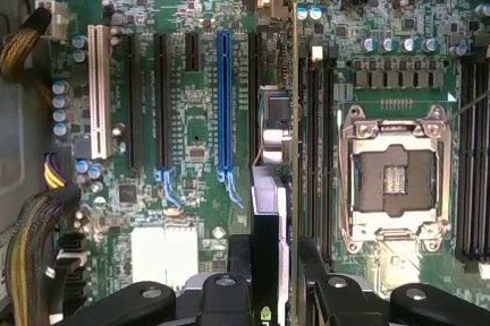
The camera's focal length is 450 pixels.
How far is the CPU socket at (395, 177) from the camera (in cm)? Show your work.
True span ≈ 8.2 cm
Endpoints: (395, 120), (395, 239)
Span in the image = 239 - 120 = 119 px
Distance from the camera = focal length × true span / span in the image = 450 × 8.2 / 119 = 31.0 cm
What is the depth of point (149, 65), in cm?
29.5
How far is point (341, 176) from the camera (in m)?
0.302
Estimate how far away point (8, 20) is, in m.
0.256
